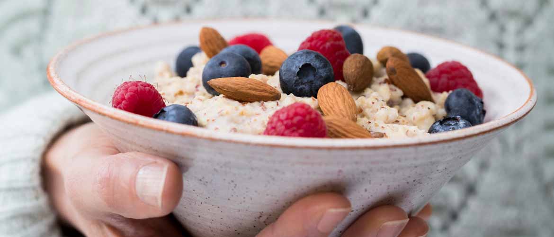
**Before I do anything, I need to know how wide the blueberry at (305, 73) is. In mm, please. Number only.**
17

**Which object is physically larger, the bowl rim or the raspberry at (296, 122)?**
bowl rim

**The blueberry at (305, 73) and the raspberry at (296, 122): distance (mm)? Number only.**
44

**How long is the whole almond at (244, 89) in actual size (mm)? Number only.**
25

